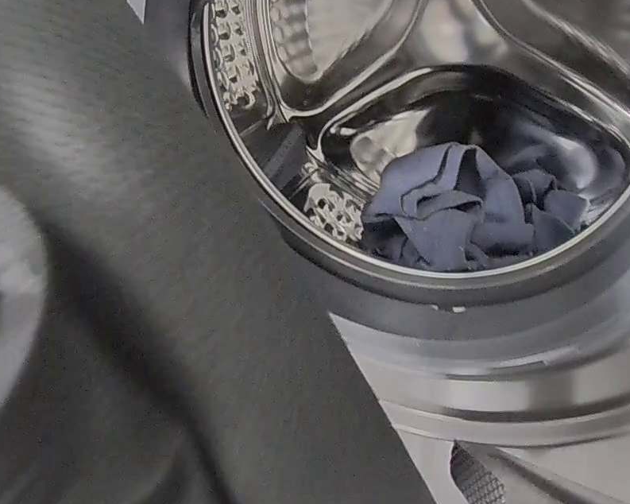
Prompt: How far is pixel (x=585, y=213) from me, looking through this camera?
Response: About 40.9 cm.

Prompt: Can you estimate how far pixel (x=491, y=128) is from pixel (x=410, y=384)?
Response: About 35.1 cm.

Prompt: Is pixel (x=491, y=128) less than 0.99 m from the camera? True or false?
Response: True.

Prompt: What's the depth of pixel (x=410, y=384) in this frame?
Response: About 29.2 cm.

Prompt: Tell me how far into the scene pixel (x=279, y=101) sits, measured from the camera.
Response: About 54.1 cm.

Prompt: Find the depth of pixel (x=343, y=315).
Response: About 29.8 cm.

